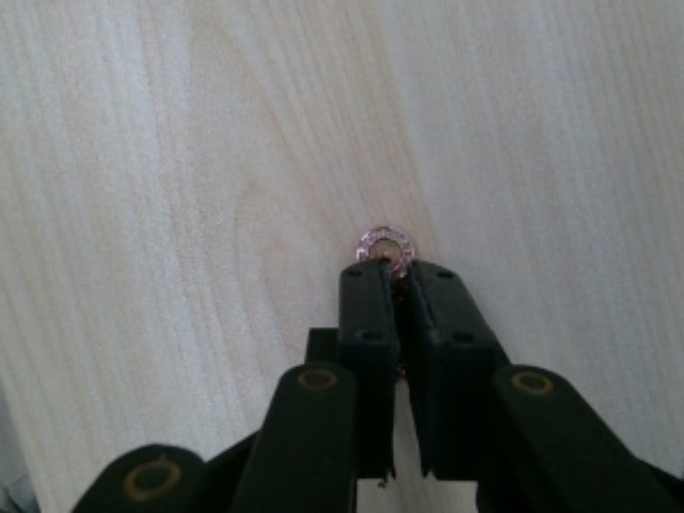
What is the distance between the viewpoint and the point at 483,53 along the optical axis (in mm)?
108

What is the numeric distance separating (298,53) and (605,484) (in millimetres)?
97

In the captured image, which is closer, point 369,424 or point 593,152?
point 369,424

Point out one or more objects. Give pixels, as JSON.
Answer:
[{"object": "small ring", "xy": [383, 246]}]

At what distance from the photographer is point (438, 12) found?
10.8 cm

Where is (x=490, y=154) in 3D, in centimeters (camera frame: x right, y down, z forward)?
(3.3, -2.2, 10.9)

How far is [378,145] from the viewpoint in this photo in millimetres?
110

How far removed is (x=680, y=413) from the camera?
110 mm

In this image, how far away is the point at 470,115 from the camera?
10.9cm

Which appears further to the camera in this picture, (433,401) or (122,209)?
(122,209)

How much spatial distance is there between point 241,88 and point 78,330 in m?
0.066

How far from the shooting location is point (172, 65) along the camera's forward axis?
11.0 cm

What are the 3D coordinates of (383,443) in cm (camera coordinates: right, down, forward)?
(0.6, 2.7, 7.3)

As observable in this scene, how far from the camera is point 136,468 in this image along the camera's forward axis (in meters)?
0.056

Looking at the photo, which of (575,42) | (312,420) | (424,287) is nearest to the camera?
(312,420)

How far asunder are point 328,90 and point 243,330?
0.057 metres

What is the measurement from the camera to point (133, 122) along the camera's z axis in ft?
0.365

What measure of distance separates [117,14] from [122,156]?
0.102 feet
